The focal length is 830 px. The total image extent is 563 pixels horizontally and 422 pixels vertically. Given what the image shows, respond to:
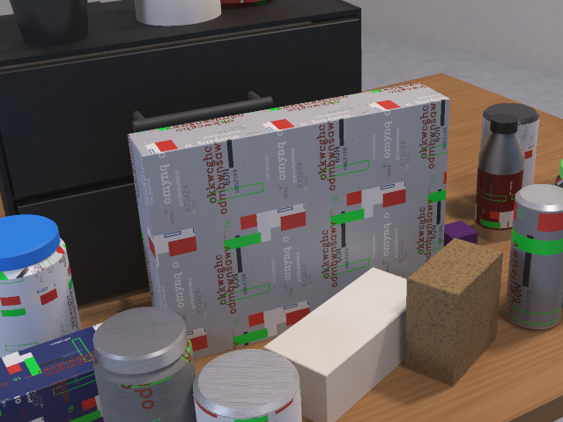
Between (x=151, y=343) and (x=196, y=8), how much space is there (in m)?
0.397

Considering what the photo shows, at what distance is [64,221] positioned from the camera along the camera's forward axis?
823 mm

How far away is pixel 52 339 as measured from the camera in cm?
71.4

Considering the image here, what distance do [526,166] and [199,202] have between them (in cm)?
45.1

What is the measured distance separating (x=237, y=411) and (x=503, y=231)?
0.500m

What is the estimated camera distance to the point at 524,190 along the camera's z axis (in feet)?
2.498

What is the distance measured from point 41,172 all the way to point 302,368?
1.038ft

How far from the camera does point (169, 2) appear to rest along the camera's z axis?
2.715ft

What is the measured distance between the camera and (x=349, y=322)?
726mm

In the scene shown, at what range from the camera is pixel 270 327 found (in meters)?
0.797

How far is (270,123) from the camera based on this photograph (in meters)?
0.730

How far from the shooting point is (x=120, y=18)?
87.4 cm

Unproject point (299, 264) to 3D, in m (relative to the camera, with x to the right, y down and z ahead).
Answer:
(0.017, 0.050, 0.780)

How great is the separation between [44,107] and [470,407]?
18.23 inches

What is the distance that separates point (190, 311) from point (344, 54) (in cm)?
31.4

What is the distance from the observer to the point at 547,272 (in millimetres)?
759

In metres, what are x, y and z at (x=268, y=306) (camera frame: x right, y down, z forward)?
(-0.012, 0.090, 0.786)

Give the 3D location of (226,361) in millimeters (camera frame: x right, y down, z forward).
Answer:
(-39, 107, 593)
